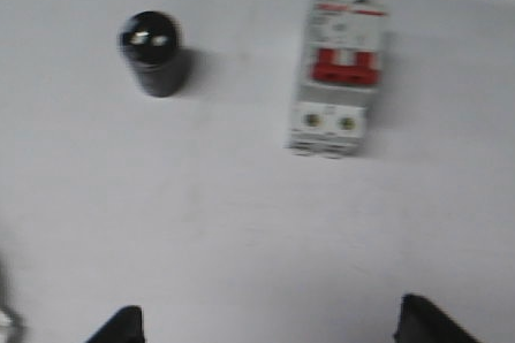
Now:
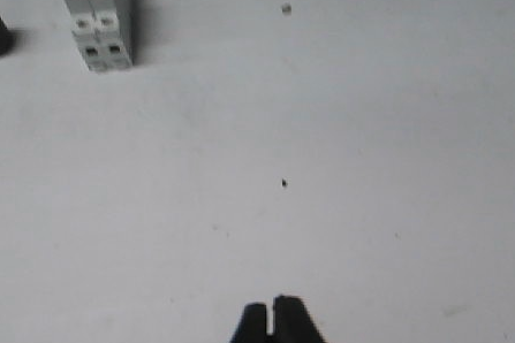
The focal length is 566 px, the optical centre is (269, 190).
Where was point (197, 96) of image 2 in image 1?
[429, 227]
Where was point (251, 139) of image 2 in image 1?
[494, 318]
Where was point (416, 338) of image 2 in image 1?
out of view
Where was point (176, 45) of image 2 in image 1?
[410, 131]
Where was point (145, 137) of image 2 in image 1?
[354, 279]
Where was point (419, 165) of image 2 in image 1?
out of view
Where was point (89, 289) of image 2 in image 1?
out of view
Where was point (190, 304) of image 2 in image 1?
out of view
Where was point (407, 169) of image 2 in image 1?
out of view
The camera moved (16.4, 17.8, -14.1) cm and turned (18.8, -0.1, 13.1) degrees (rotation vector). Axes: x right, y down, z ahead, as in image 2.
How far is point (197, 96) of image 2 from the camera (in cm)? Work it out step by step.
Same point in image 1: (429, 227)
Lens distortion: small
With the camera's turn undone = (429, 227) rotated by (-18.8, 0.1, -13.1) degrees = (468, 381)
Shift in y = 381 - 96 = 285 px
Pixels from centre = 381 - 190 = 191 px
Depth = (focal length · move down - pixels from centre · move ahead) / shift = (566 · 17.8 - 191 · (-14.1)) / 285 = (10074.8 - (-2693.1)) / 285 = 12767.9 / 285 = 44.8 cm
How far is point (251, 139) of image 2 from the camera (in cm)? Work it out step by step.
Same point in image 1: (494, 318)
Lens distortion: small
With the camera's turn undone = (494, 318) rotated by (-18.8, 0.1, -13.1) degrees = (572, 470)
Shift in y = 470 - 139 = 331 px
Pixels from centre = 470 - 190 = 280 px
Depth = (focal length · move down - pixels from centre · move ahead) / shift = (566 · 17.8 - 280 · (-14.1)) / 331 = (10074.8 - (-3948)) / 331 = 14022.8 / 331 = 42.4 cm
